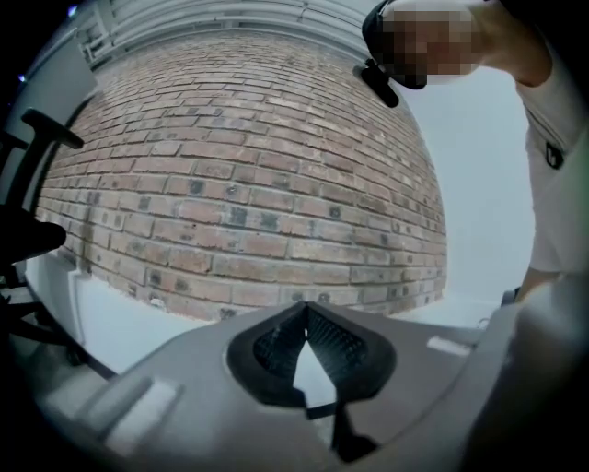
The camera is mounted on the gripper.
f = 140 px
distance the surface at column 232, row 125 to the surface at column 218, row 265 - 40 centimeters
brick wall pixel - column 248, row 185
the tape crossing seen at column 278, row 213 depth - Not in view
